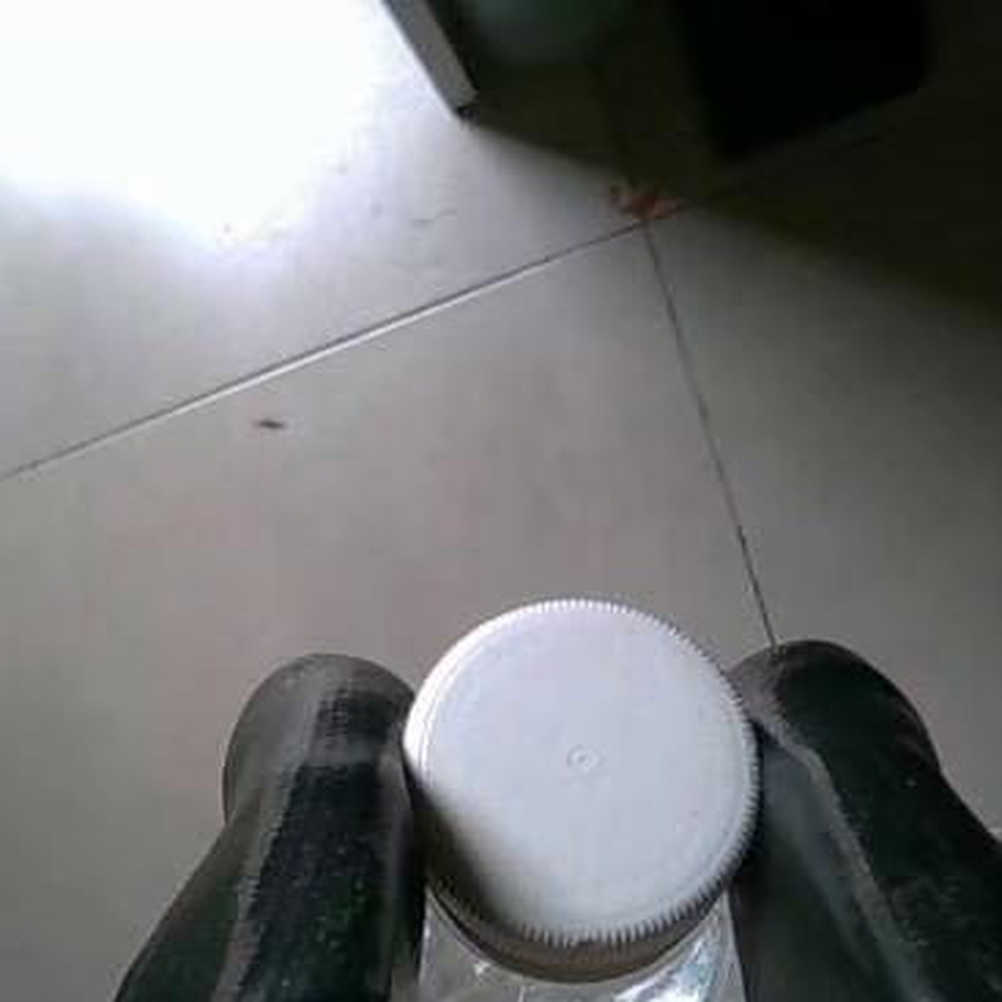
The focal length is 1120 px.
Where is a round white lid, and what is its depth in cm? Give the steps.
Position in the image: (579, 746)
Edge pixels: (548, 602), (625, 969)
Size in pixels = sqrt((625 - 548)^2 + (969 - 602)^2) = 375 px
Real size: about 2.9 cm
Depth = focal length * real size / size in pixels = 1120 * 2.9 / 375 = 8.7 cm
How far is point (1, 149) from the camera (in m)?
0.76
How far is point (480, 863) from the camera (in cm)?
8.0
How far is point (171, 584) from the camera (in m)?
0.74
